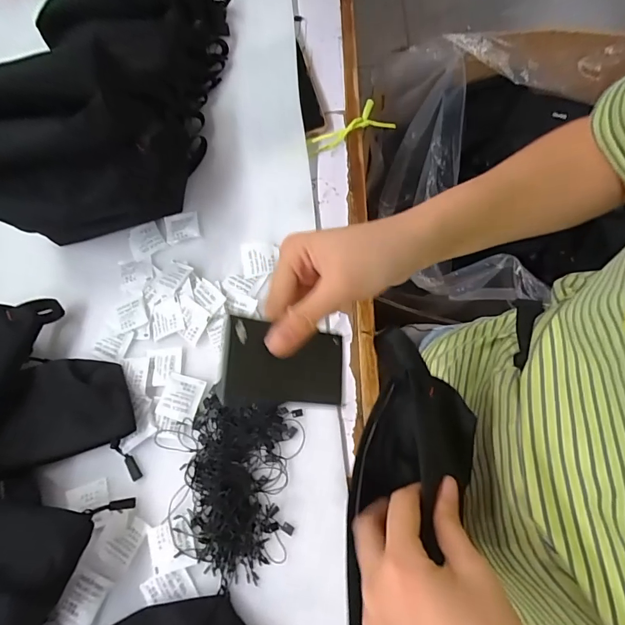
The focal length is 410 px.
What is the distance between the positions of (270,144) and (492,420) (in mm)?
396

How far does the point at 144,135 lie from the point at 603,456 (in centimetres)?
47.6

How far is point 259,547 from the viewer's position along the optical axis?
1.165 ft

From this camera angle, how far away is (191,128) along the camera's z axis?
0.512m

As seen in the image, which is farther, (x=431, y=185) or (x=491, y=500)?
(x=431, y=185)

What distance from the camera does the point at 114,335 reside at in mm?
443

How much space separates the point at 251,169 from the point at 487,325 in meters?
0.328

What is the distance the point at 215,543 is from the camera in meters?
0.358

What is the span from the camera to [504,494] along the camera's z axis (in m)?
0.294

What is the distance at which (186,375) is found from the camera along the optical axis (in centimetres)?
41.8

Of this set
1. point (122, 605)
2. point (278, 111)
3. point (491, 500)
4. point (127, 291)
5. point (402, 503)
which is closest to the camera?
point (402, 503)

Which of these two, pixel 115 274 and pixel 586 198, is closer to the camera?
pixel 586 198

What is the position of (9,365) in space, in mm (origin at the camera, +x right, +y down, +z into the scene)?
(-303, 53, 410)

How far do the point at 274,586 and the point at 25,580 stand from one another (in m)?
0.186

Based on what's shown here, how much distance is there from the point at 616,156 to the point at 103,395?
18.45 inches

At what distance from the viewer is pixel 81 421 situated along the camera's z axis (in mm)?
390

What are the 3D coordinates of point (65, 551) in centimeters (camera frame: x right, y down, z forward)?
(-19.4, 18.8, 32.2)

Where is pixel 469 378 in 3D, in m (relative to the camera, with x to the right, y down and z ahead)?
(0.147, 0.062, 0.386)

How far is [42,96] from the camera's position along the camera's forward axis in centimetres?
37.5

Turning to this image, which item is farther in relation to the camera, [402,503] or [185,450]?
[185,450]

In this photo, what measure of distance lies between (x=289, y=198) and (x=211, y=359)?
0.209 meters

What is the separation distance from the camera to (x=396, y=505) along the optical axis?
0.237 meters

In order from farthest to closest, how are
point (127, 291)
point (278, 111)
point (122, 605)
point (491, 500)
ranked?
point (278, 111) > point (127, 291) > point (122, 605) > point (491, 500)
